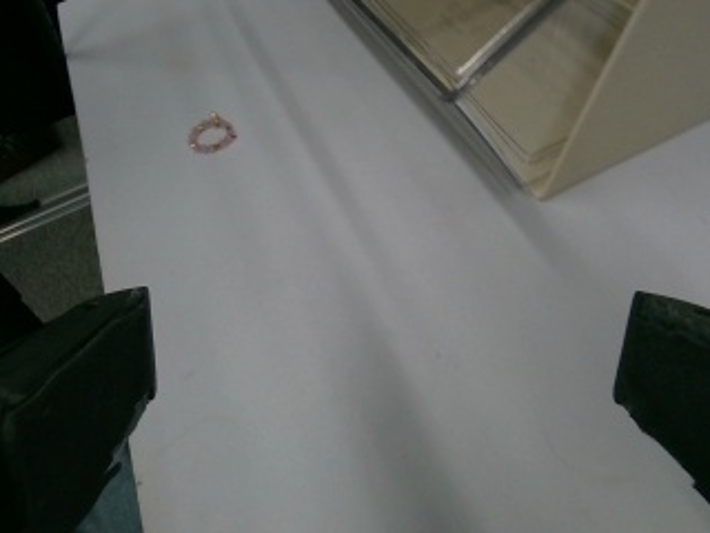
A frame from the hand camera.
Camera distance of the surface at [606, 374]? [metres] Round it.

~0.18 m

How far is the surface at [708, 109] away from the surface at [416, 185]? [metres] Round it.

~0.13 m

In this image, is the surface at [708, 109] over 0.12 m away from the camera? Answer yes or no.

yes

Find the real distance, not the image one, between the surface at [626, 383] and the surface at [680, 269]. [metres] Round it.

~0.14 m

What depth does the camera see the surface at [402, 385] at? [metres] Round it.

~0.19 m

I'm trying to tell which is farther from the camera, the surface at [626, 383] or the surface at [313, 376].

the surface at [313, 376]

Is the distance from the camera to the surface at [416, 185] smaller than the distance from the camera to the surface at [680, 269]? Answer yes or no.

no

